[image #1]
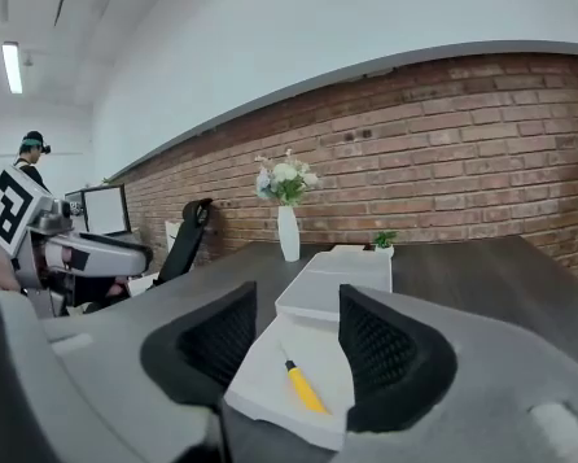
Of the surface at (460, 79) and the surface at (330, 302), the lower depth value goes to the surface at (330, 302).
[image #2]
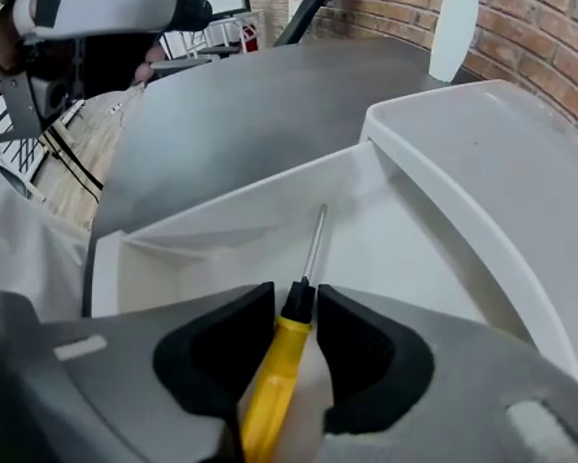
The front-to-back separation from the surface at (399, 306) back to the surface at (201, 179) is 8 centimetres.
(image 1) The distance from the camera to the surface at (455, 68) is 40 centimetres.
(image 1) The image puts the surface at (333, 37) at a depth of 47 centimetres.
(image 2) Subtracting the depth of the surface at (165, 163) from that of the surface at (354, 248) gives -8 centimetres.
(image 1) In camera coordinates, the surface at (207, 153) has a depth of 110 centimetres.
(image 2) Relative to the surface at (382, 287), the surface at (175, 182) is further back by 7 centimetres.
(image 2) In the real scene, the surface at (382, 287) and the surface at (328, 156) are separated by 8 centimetres, point to point.
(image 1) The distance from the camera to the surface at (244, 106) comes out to 76 centimetres.
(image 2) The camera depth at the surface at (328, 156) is 10 centimetres.
